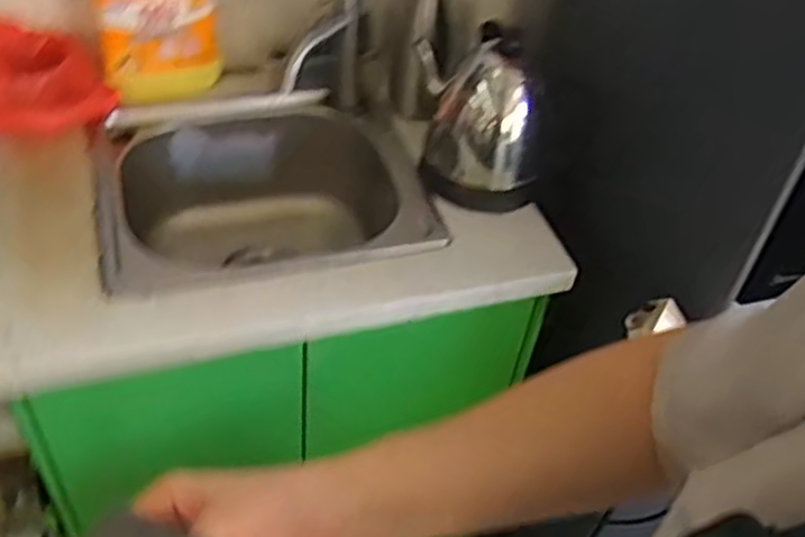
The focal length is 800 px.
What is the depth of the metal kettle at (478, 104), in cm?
91.4
